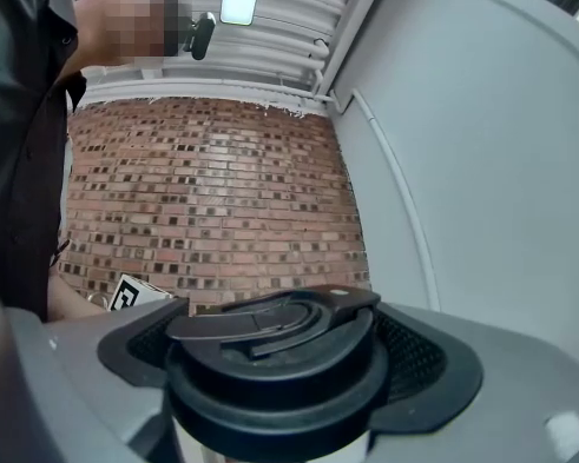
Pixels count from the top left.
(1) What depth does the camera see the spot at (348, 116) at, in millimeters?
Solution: 1150 mm
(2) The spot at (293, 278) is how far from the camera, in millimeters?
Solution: 869 mm
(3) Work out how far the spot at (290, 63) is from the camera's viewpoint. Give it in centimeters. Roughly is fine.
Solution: 104 cm
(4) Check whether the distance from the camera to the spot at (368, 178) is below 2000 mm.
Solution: yes
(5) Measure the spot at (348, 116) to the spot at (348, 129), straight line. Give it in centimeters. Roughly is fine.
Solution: 11 cm
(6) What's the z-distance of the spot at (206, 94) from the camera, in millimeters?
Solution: 1095 mm
